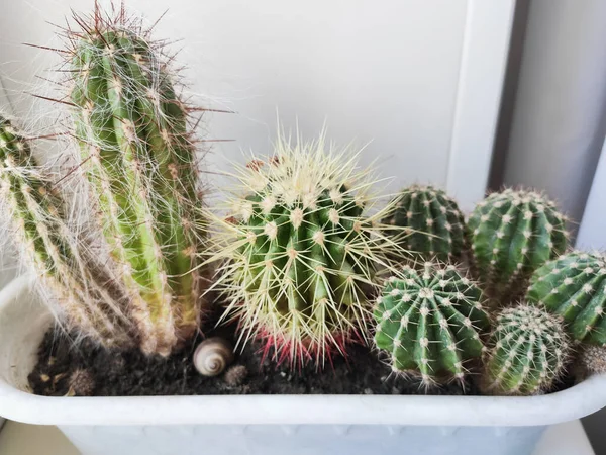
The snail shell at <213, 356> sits 15.9 inches from the camera.
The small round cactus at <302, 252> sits 14.0 inches from the camera.
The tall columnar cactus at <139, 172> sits 13.8 inches from the camera.
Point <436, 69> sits 17.7 inches from the camera.
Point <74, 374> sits 16.0 inches from the camera.
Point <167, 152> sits 14.1 inches from the camera.
